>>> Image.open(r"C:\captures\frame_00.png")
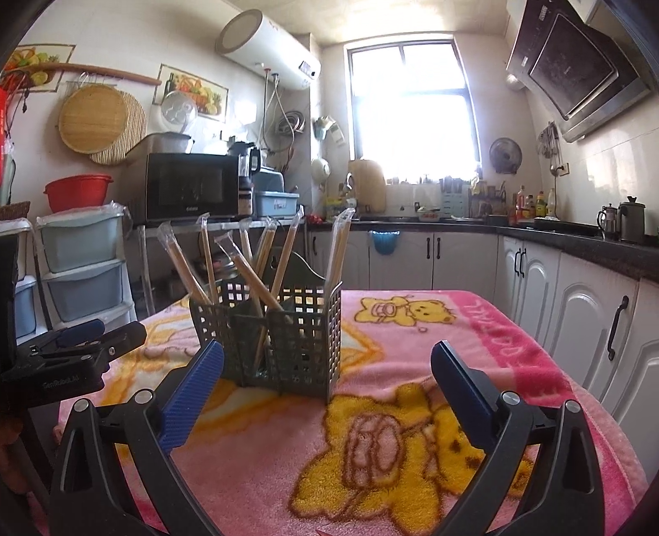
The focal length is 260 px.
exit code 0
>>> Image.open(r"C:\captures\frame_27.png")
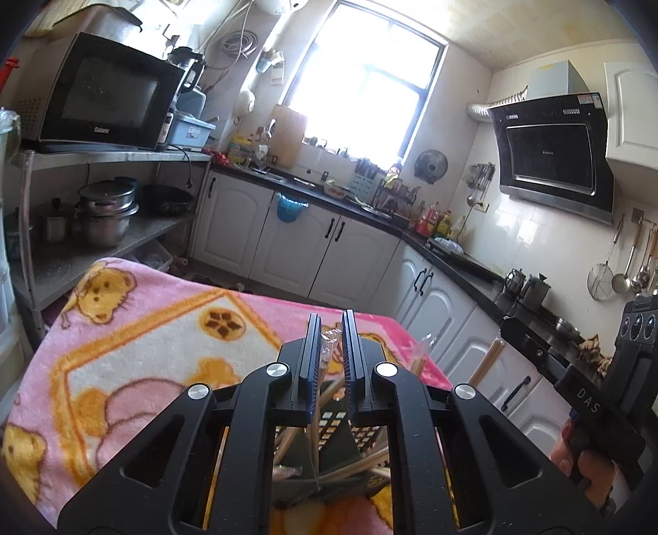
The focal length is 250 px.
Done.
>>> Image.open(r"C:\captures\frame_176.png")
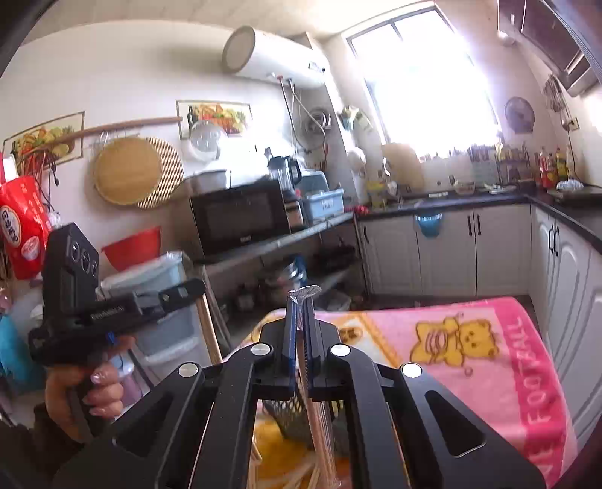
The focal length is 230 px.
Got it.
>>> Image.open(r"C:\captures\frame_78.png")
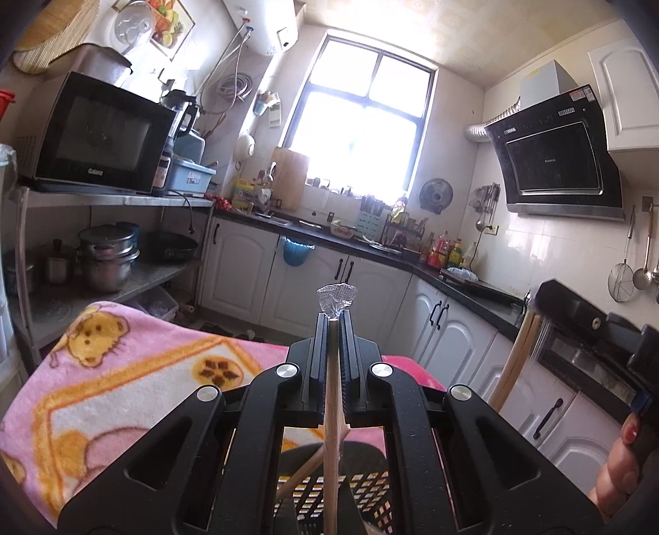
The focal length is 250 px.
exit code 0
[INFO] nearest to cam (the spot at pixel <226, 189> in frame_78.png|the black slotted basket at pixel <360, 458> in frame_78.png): black slotted basket at pixel <360, 458> in frame_78.png
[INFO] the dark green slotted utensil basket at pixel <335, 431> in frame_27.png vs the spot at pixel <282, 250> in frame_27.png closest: dark green slotted utensil basket at pixel <335, 431> in frame_27.png
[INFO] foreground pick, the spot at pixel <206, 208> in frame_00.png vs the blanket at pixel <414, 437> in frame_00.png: blanket at pixel <414, 437> in frame_00.png
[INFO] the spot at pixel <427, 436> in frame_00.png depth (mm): 191
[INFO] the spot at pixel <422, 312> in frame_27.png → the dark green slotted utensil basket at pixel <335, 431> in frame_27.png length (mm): 990
